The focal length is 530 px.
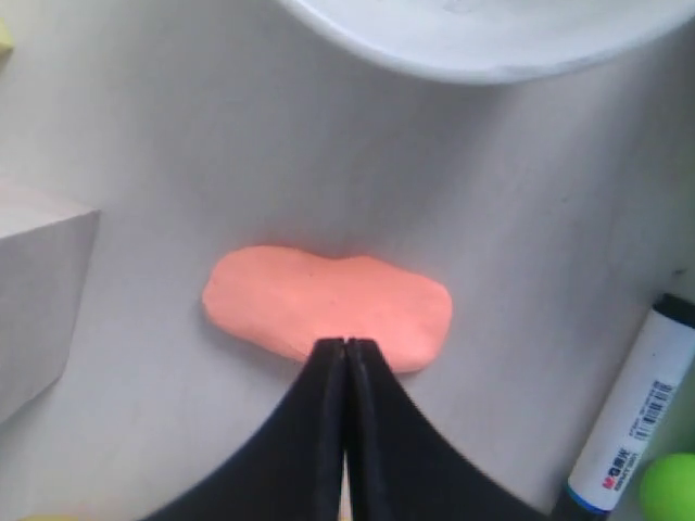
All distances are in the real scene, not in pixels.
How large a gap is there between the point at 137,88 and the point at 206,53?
0.024 metres

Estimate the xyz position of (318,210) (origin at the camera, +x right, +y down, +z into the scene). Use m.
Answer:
(-0.009, -0.008, 0.170)

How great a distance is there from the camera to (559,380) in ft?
0.582

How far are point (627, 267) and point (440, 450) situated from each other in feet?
0.400

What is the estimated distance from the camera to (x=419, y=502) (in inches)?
2.42

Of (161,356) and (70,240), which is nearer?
(70,240)

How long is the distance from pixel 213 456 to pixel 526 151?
0.481ft

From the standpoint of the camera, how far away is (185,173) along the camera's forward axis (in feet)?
0.556

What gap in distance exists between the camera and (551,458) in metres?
0.183

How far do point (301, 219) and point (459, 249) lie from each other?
5.1 centimetres

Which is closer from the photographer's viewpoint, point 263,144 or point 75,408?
point 263,144

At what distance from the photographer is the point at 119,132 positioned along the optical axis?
168 millimetres

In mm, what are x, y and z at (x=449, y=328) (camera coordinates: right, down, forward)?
(34, 30, 175)

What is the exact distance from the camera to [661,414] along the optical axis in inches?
6.46

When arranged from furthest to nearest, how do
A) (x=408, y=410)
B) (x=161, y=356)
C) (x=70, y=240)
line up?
(x=161, y=356), (x=70, y=240), (x=408, y=410)

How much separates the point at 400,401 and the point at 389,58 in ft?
0.217

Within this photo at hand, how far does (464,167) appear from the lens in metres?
0.165

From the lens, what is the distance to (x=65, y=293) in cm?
16.8

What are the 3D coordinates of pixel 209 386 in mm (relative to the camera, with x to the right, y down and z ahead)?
(-47, 51, 184)

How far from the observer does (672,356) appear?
0.160m

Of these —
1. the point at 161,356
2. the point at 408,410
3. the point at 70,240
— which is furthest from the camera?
the point at 161,356

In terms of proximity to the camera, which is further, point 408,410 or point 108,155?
point 108,155

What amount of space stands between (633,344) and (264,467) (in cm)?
14.7
